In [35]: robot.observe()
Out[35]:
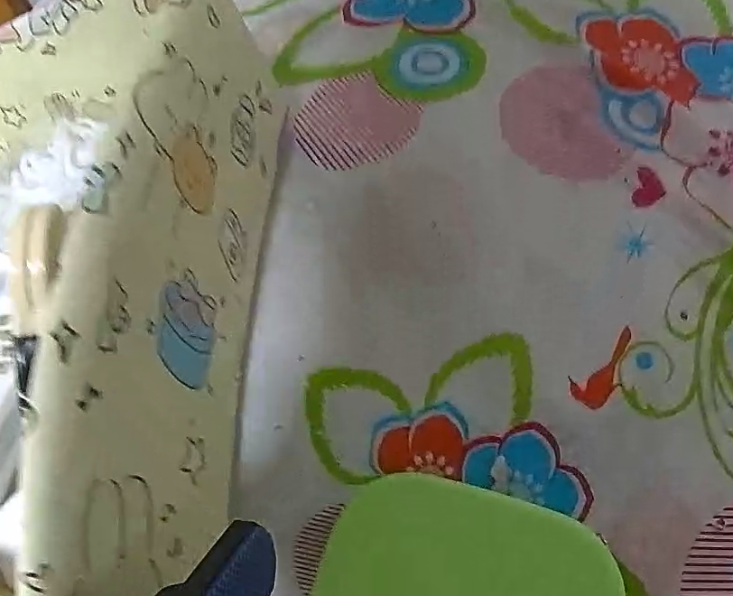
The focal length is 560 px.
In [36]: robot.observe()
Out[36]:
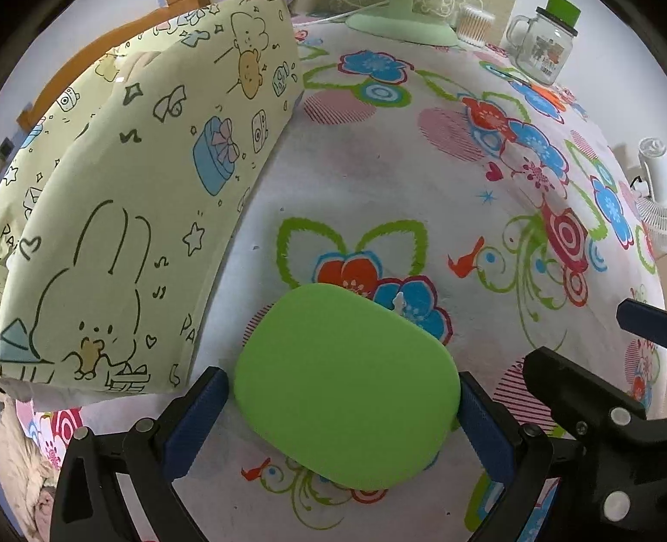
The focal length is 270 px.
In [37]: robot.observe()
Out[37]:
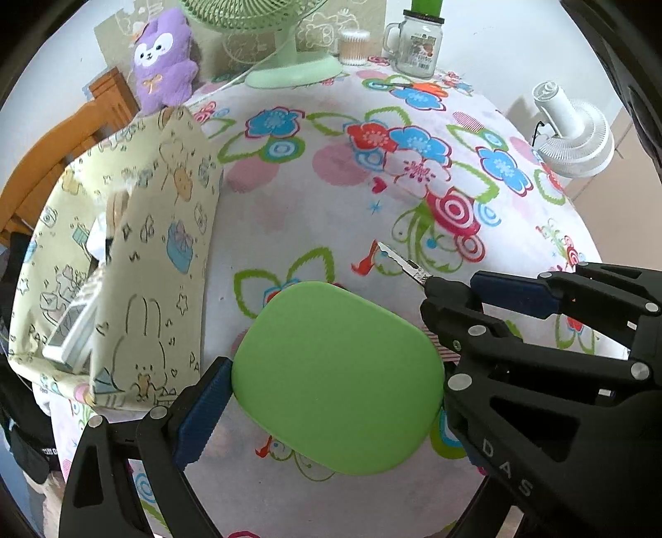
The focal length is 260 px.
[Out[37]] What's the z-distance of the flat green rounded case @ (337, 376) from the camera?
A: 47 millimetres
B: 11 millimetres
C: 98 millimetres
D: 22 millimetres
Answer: C
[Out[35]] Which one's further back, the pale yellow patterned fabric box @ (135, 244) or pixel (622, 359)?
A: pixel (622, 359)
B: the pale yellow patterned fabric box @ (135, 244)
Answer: A
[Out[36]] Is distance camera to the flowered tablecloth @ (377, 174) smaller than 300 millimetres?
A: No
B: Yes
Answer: B
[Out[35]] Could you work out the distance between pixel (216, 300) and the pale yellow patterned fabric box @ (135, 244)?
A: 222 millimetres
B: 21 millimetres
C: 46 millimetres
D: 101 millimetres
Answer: C
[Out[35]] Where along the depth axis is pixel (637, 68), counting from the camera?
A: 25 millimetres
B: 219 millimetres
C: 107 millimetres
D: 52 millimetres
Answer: B
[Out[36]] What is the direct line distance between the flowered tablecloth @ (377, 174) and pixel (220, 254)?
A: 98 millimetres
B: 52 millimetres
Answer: A
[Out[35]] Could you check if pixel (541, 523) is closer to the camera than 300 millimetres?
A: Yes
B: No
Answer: A
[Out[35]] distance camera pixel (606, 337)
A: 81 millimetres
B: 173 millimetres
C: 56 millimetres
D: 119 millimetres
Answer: B
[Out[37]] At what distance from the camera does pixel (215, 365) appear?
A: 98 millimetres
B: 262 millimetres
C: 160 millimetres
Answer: A
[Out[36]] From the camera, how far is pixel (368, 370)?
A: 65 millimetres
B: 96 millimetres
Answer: B
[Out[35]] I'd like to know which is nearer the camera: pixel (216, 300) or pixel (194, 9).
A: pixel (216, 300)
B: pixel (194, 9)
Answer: B
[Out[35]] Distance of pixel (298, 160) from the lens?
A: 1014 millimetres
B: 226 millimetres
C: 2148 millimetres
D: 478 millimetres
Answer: B
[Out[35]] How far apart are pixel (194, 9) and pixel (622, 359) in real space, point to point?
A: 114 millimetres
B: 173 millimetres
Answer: B
